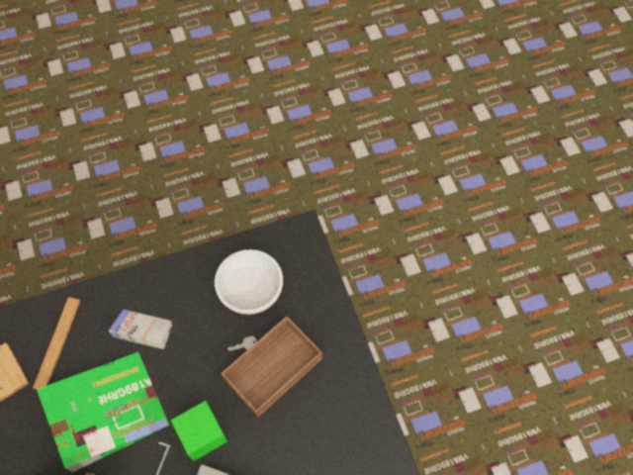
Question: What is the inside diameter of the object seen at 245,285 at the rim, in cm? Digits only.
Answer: 9.5

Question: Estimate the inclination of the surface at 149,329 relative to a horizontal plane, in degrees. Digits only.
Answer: 33

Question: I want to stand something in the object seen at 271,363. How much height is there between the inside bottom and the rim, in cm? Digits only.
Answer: 2.8

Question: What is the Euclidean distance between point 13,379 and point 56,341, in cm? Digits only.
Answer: 8.1

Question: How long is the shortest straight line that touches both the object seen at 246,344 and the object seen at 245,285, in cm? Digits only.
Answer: 3.5

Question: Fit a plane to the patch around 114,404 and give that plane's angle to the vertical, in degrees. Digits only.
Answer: 76

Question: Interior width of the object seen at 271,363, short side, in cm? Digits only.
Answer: 7.3

